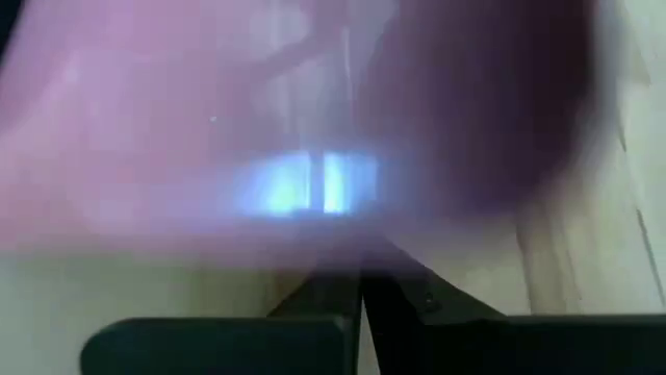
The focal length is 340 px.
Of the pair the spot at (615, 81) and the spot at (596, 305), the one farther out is the spot at (615, 81).
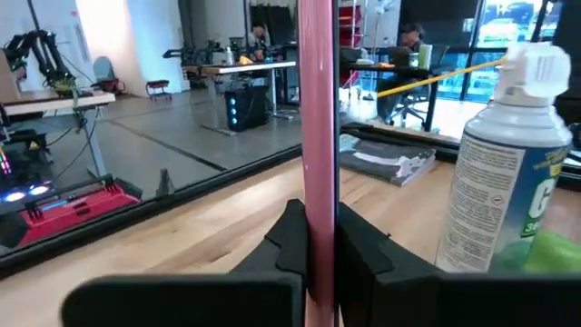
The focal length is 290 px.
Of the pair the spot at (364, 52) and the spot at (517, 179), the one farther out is the spot at (364, 52).
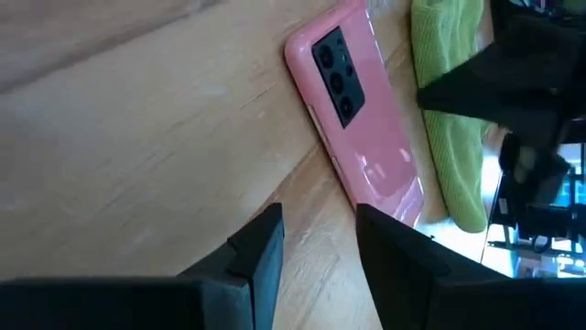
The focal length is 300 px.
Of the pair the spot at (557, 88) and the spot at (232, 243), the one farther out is the spot at (557, 88).
